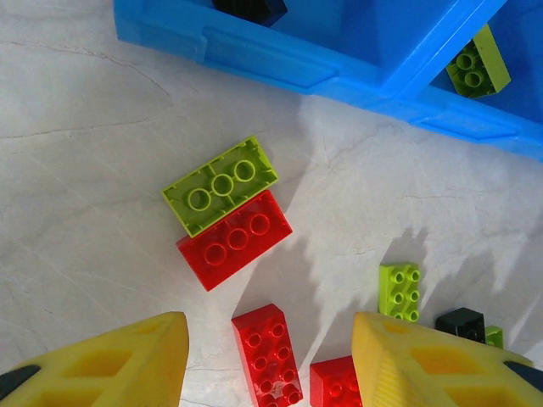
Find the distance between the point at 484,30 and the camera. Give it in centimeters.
24.5 centimeters
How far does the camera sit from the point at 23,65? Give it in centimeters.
17.6 centimeters
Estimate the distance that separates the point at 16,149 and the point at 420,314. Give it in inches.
12.2 inches
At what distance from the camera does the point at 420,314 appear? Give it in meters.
0.281 meters
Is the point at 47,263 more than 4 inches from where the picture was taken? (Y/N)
Y
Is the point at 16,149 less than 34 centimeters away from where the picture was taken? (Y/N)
Y
